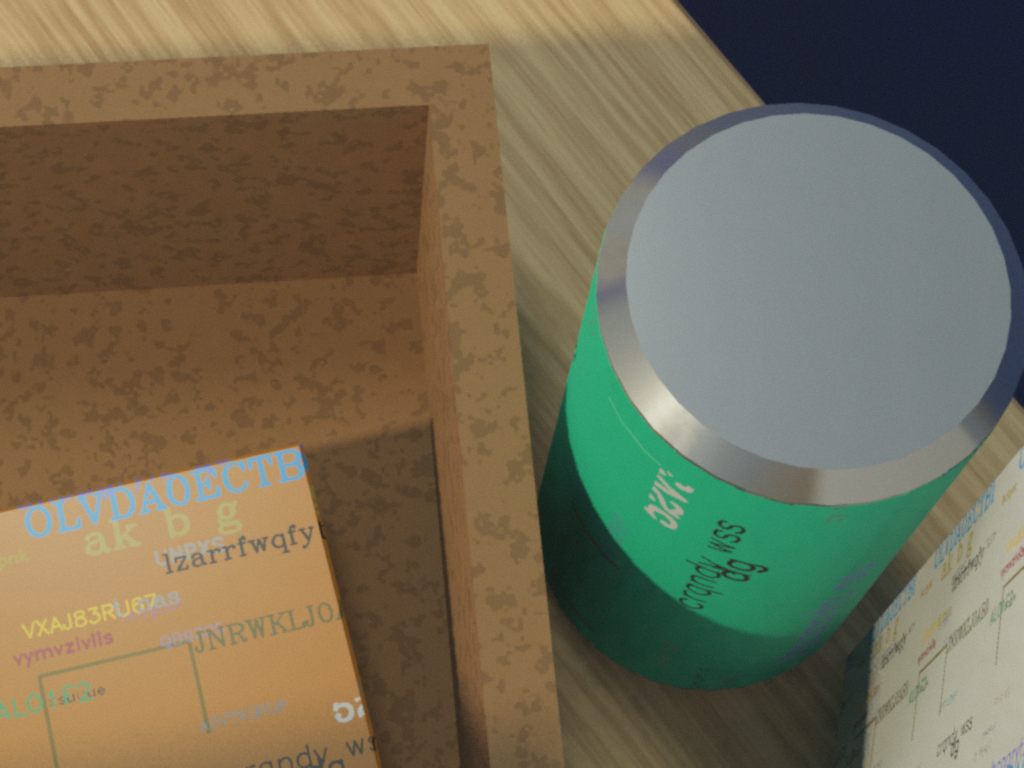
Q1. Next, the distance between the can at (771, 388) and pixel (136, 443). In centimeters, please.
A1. 16.1

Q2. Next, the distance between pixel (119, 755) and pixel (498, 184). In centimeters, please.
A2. 11.9

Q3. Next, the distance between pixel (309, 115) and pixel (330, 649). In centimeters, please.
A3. 9.5

